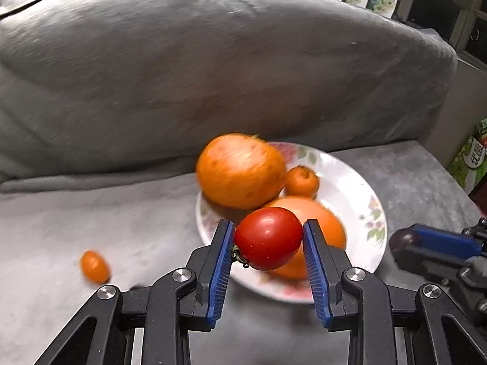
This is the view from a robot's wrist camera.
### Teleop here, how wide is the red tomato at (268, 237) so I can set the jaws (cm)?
The red tomato at (268, 237): about 3.2 cm.

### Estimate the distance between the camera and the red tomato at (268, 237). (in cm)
Around 11.0 cm.

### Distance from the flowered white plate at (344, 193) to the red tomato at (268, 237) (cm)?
Around 18.2 cm.

